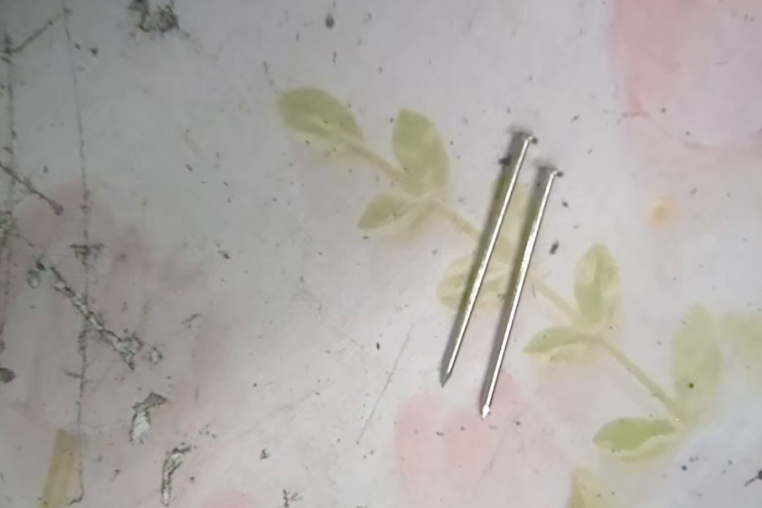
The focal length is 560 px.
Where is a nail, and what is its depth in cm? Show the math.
Pixel: (548, 171)
Opposite edges: (480, 409), (551, 169)
Size in the image = sqrt((551 - 480)^2 + (409 - 169)^2) = 250 px
True size: about 7.2 cm
Distance = focal length * true size / size in the image = 560 * 7.2 / 250 = 16.1 cm
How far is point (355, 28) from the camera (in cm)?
15.6
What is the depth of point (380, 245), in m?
0.168
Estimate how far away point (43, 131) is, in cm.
15.9
